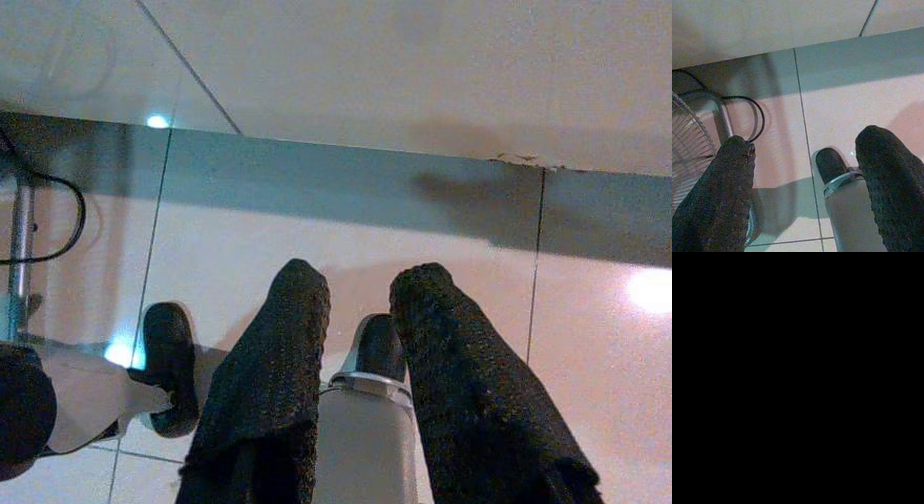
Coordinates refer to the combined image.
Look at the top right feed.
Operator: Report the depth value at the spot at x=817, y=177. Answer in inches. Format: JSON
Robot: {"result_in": 25.1}
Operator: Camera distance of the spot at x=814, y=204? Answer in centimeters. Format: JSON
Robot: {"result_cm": 63.7}
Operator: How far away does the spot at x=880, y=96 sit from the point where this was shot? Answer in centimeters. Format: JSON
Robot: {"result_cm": 62.9}
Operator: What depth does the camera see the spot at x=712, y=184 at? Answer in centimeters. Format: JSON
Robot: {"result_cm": 7.0}
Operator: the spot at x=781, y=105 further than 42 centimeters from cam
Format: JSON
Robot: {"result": true}
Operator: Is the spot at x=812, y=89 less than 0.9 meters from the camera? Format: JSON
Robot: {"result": true}
